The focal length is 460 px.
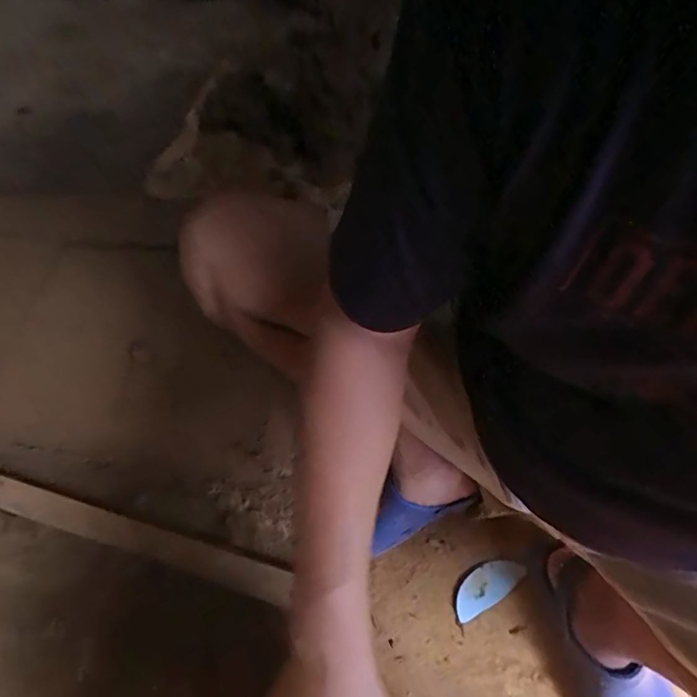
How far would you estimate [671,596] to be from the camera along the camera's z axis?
389mm

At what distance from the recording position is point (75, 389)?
29.17 inches

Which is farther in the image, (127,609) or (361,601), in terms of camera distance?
(127,609)

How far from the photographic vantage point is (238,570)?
0.638m

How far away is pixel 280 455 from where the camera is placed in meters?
0.713

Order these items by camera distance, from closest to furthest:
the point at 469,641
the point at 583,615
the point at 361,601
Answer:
1. the point at 361,601
2. the point at 583,615
3. the point at 469,641

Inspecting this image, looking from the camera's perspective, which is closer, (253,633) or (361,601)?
(361,601)

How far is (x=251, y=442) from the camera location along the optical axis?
2.312 ft

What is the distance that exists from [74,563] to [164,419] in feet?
0.770

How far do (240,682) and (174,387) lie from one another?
409 mm

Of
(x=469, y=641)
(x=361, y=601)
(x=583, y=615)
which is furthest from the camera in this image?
(x=469, y=641)

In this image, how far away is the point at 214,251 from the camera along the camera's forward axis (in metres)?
0.398

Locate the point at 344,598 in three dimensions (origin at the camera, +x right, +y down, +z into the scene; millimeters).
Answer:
(-3, 170, 310)

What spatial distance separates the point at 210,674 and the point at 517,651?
416mm

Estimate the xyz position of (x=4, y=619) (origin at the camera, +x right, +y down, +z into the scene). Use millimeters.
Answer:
(-492, 387, 651)

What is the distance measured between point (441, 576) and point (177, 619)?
14.76 inches

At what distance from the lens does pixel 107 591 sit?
64.0 centimetres

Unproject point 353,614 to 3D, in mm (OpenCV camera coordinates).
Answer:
(3, 181, 311)

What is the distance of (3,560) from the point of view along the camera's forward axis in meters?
0.675

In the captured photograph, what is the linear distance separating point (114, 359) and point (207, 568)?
0.346m

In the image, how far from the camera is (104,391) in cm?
73.3

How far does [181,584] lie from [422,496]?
0.356 metres

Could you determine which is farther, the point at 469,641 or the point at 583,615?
the point at 469,641
